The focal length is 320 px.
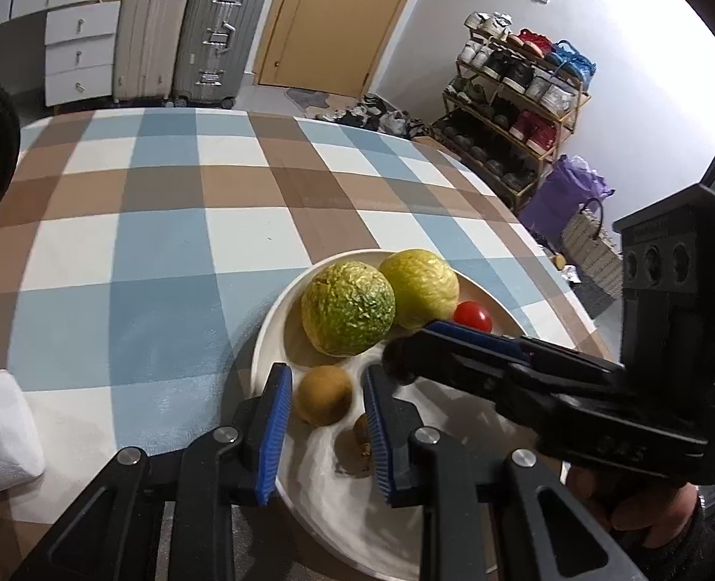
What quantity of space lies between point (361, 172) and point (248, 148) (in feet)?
0.405

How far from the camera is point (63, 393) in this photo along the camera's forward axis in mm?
97

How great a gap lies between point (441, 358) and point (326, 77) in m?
2.594

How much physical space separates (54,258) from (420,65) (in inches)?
101.31

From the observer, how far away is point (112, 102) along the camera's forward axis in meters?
1.010

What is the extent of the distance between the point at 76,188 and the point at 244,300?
0.176 m

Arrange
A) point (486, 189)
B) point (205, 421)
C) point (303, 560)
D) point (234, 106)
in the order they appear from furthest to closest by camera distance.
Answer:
1. point (234, 106)
2. point (486, 189)
3. point (205, 421)
4. point (303, 560)

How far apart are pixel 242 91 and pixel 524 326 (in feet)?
6.985

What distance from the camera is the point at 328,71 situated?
80.92 inches

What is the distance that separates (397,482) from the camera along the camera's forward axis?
6.6cm

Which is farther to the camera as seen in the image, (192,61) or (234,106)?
(234,106)

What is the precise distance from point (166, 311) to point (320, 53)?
2.469 meters

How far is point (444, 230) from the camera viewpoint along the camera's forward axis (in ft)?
1.065

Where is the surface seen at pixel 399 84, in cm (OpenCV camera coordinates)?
(36.4, -162.8, 218.7)

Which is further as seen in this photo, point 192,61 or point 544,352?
point 192,61

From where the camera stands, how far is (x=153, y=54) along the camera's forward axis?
3.088ft

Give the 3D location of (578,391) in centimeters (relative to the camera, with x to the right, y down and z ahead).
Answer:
(8.1, 3.6, 9.3)

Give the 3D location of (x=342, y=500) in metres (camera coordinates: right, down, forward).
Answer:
(-0.005, 0.093, 0.122)

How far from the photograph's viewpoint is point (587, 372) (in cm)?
12.0

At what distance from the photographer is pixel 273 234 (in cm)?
22.2

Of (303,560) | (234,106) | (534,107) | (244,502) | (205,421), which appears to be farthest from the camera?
(234,106)

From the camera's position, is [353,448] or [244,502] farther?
[353,448]

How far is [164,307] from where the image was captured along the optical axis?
15.2cm
